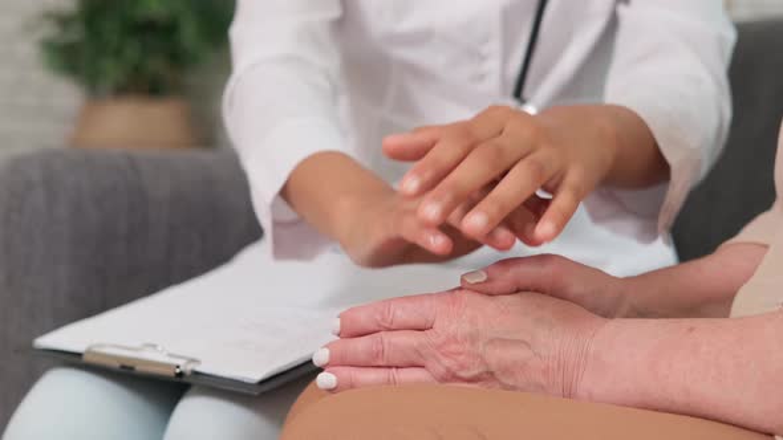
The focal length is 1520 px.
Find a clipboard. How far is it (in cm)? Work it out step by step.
Pixel: (236, 320)
Edges: (41, 351), (463, 268)
Span in pixels = √((463 - 41)² + (351 - 268)²) = 430 px
Physical span ≈ 29.6 cm
Depth = focal length × physical span / span in pixels = 1520 × 29.6 / 430 = 104.6 cm
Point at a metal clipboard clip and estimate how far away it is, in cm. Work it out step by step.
Pixel: (141, 359)
Edges: (84, 353), (197, 366)
Span in pixels = √((197 - 84)² + (366 - 353)²) = 114 px
Physical span ≈ 7.3 cm
Depth = focal length × physical span / span in pixels = 1520 × 7.3 / 114 = 97.3 cm
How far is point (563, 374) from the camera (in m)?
0.813
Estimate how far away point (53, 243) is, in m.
1.278
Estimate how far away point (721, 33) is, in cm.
118.0
